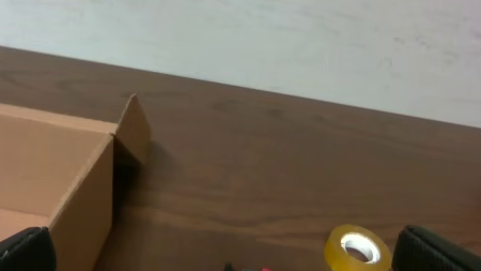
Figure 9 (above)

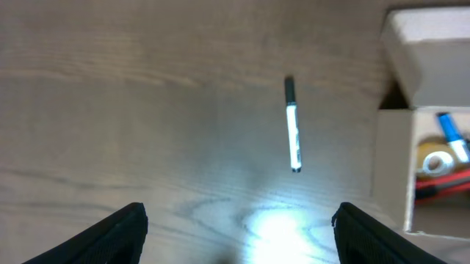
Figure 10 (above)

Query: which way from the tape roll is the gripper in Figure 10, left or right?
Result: left
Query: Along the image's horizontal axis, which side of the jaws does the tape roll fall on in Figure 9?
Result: right
